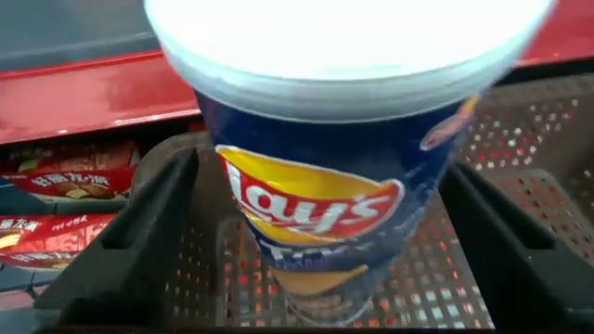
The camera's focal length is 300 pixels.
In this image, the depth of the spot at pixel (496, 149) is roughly 26 cm.
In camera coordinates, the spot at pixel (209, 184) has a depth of 23 cm.
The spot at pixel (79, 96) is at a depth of 18 cm.
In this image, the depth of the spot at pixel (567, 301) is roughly 6 cm.
